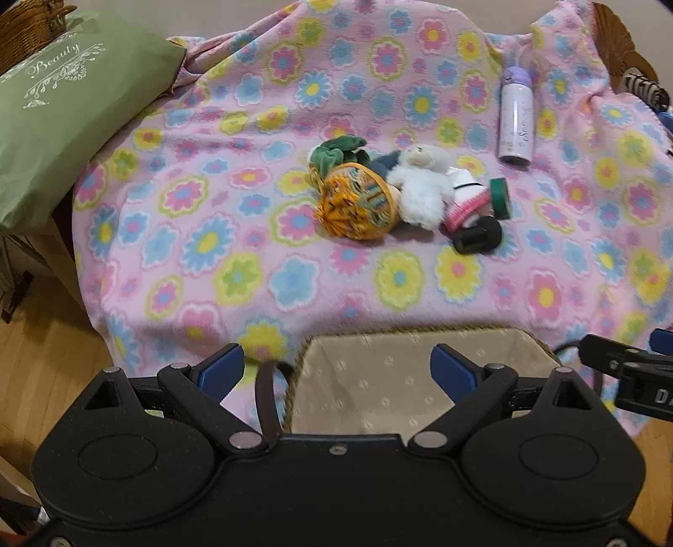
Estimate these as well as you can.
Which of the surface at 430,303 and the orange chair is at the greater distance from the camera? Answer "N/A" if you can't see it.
N/A
The surface at 336,24 — depth?
40.9 cm
Tell me if the white plush toy is farther away than the surface at 162,484. Answer "N/A" if you can't see it.
yes
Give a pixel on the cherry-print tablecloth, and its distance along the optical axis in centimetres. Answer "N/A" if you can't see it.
N/A
Depth reading at the purple bottle? Answer "N/A" if you can't see it.
43.3 cm
